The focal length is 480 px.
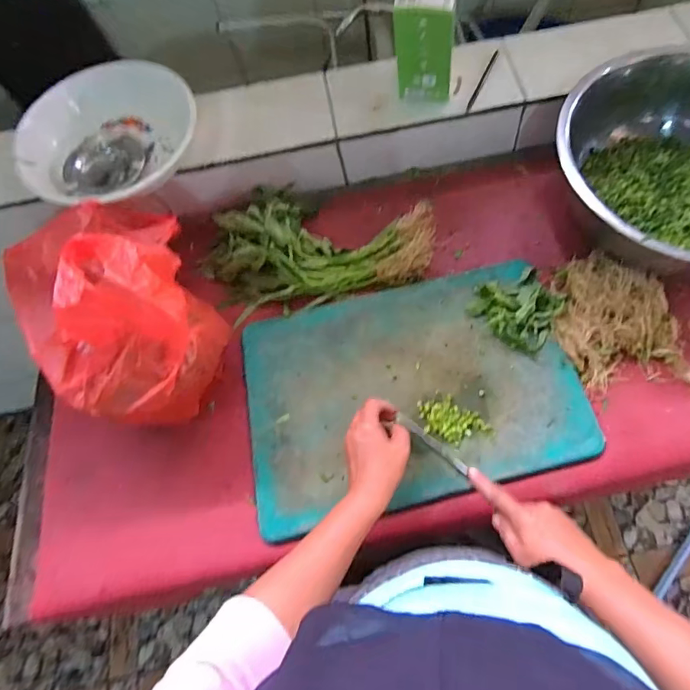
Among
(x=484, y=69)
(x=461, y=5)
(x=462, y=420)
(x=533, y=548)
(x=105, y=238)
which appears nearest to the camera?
(x=533, y=548)

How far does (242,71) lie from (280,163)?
3.888ft

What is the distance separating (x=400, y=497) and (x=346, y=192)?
49.9 cm

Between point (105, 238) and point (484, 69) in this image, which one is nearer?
point (105, 238)

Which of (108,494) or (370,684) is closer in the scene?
(370,684)

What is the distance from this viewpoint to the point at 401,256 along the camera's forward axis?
0.688 meters

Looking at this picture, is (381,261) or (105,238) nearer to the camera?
(105,238)

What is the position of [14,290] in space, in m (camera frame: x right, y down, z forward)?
(-0.431, -0.078, 0.693)

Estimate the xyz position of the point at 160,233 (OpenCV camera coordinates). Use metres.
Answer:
(-0.252, -0.160, 0.694)

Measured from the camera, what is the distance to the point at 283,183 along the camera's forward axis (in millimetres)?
796

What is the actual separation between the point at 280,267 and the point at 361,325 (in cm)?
14.9

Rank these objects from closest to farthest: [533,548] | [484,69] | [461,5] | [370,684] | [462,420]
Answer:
[370,684] → [533,548] → [462,420] → [484,69] → [461,5]

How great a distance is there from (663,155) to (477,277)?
37.6 cm

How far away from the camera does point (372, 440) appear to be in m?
0.552

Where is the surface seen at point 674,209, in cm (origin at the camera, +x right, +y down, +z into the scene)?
(46.5, -19.1, 60.1)

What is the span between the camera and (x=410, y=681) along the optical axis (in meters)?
0.244

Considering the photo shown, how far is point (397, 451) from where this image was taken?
1.830ft

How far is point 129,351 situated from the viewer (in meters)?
0.572

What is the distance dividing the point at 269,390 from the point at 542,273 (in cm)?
43.5

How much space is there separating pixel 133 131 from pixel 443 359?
2.015 ft

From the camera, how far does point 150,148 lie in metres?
0.761

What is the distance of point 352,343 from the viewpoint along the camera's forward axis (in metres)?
0.696

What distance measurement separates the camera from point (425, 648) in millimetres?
263
